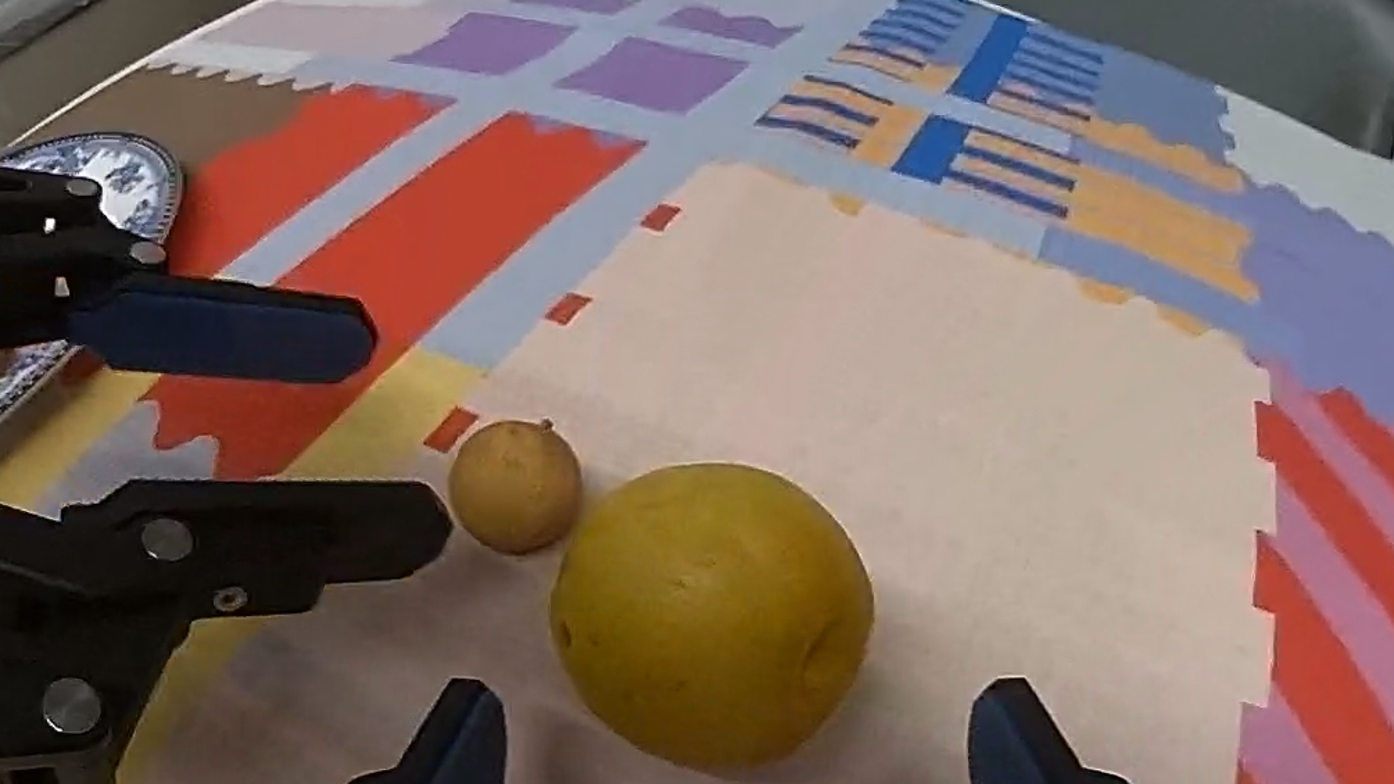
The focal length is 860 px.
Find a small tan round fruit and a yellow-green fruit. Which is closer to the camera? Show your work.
Small tan round fruit: at (512, 484), depth ≈ 15.5 cm
Yellow-green fruit: at (712, 597), depth ≈ 11.5 cm
Comparison: 11.5 < 15.5
Answer: yellow-green fruit
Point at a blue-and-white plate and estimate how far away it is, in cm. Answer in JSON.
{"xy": [142, 183], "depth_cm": 24.5}
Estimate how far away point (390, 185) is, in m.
0.261
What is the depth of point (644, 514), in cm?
12.4
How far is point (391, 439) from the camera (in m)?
0.187
